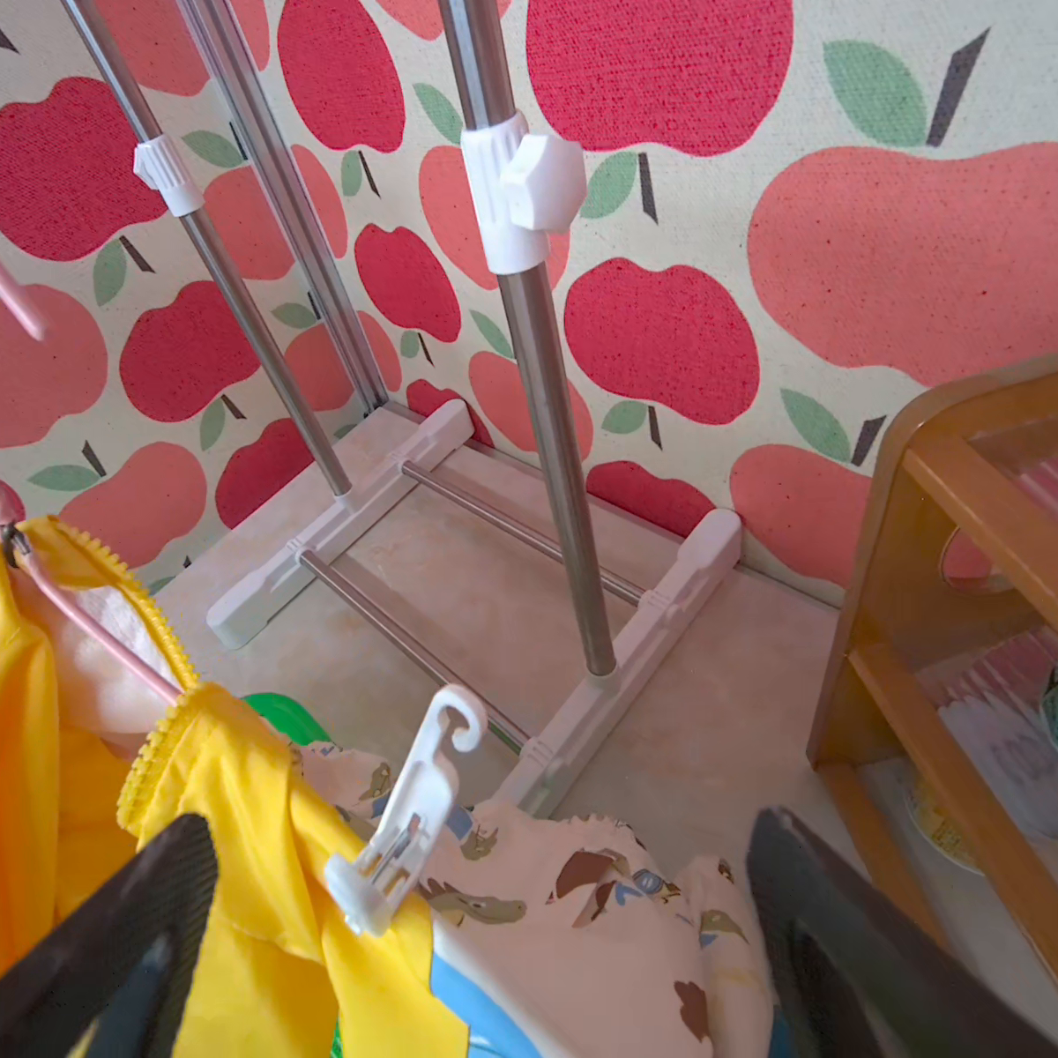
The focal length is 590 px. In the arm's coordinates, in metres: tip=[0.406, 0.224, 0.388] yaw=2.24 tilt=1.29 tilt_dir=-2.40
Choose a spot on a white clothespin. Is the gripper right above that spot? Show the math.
White clothespin: at (373, 883)
Where the gripper would land: below the image
Gap right in the image ≈ -0.037 m
Gap up in the image ≈ 0.011 m
Image right, in the arm's axes = (cos(yaw), sin(yaw)) = (cos(2.24), sin(2.24)) = (-0.620, 0.784)
Image up, in the arm's axes = (-sin(yaw), cos(yaw)) = (-0.784, -0.620)
Move = gap right · image right + gap up · image up = -0.037 · (-0.620, 0.784) + 0.011 · (-0.784, -0.620) = (0.014, -0.036) m
Target = tip + move = (0.406, 0.224) + (0.014, -0.036) = (0.420, 0.188) m
Length of the move = √(0.014² + (-0.036)²) = 0.039 m
Lined up (within 0.02 m)? 0.039 ≥ 0.02, so no
